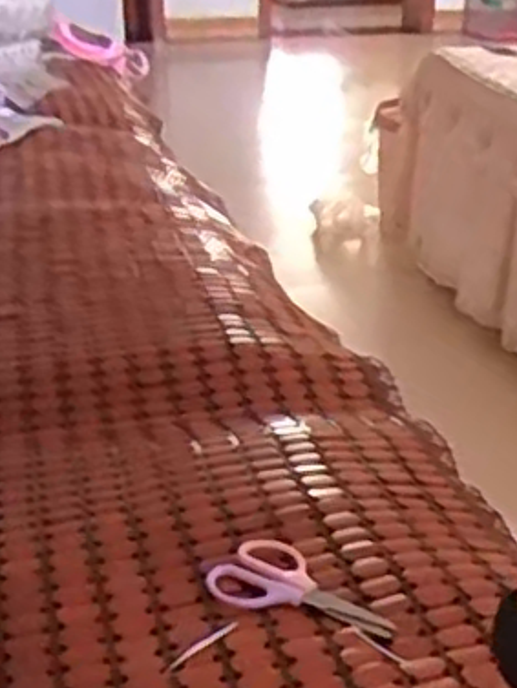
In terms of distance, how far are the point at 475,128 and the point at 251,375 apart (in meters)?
1.07

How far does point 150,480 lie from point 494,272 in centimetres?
111.4

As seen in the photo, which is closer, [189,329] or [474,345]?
[189,329]

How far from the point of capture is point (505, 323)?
1.71m

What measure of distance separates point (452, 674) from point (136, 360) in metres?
0.46

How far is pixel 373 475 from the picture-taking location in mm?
738

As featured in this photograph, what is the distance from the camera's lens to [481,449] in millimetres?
2095

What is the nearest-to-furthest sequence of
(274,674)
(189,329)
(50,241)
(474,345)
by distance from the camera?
1. (274,674)
2. (189,329)
3. (50,241)
4. (474,345)

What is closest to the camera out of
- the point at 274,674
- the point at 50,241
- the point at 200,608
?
the point at 274,674

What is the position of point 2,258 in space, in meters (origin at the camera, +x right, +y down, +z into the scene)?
(-0.256, -0.085, 1.116)

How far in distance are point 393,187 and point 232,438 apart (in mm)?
1531

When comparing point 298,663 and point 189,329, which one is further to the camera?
point 189,329

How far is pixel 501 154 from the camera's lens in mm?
1712

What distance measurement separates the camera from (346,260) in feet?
7.83

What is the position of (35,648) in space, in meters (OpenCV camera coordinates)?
(-0.120, 0.166, 0.582)

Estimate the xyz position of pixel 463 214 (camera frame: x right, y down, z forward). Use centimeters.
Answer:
(36.3, -23.0, 185.9)

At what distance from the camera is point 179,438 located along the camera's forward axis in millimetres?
821

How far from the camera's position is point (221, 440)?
2.697ft

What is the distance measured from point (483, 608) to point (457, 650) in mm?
40

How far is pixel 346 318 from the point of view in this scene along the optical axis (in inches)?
93.89

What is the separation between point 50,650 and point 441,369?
5.434 ft

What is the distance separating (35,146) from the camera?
1.50 metres

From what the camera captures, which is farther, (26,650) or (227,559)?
(227,559)
